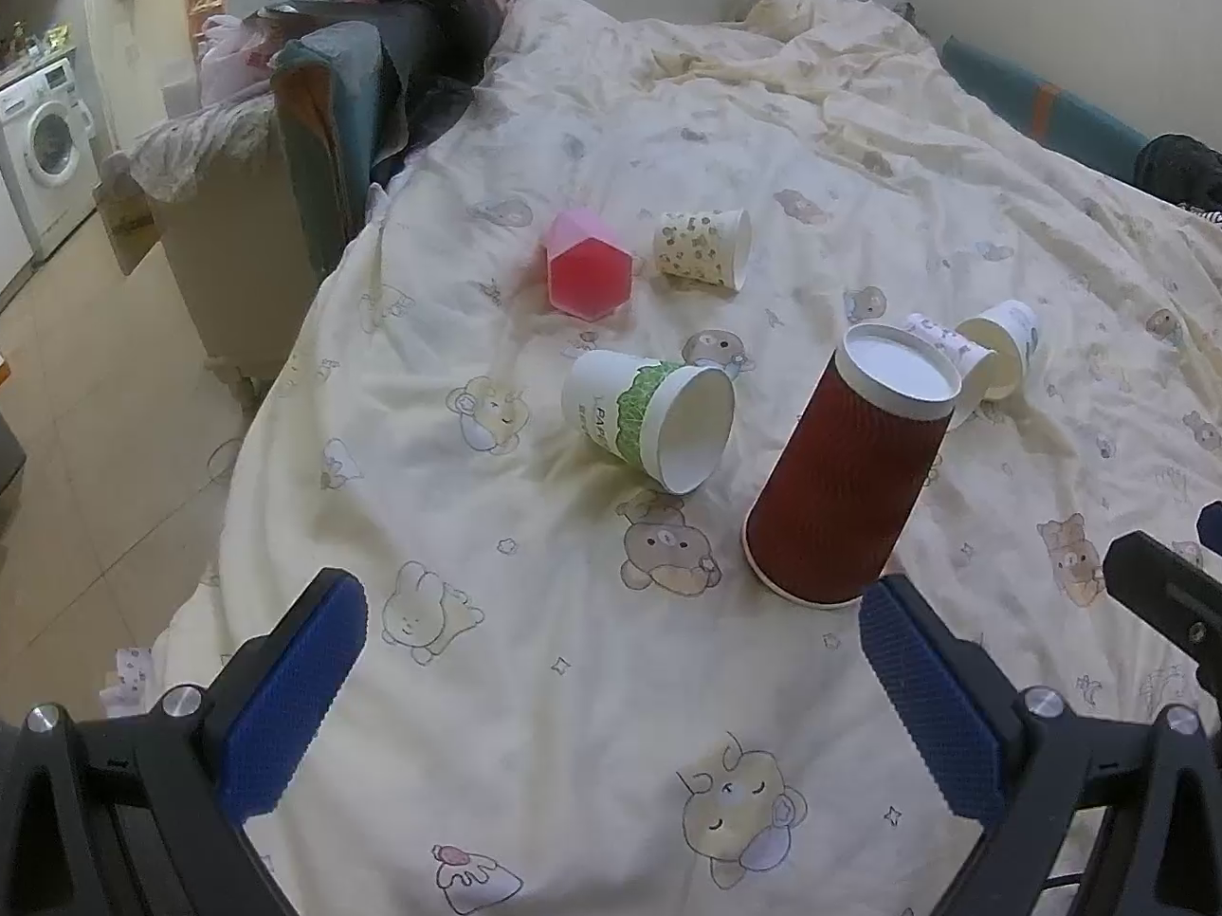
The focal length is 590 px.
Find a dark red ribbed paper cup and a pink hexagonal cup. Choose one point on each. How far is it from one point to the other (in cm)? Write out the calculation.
Dark red ribbed paper cup: at (826, 522), depth ≈ 25.3 cm
Pink hexagonal cup: at (589, 273), depth ≈ 42.0 cm
Gap across the image ≈ 19.0 cm
Depth gap = 42.0 − 25.3 = 16.7 cm
Distance = √(gap across the image² + depth gap²) = √(19.0² + 16.7²) = 25.3 cm
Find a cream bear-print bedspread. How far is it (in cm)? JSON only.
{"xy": [584, 748], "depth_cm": 20.0}
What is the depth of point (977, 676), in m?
0.07
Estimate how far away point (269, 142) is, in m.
0.61
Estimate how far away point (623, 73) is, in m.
0.99
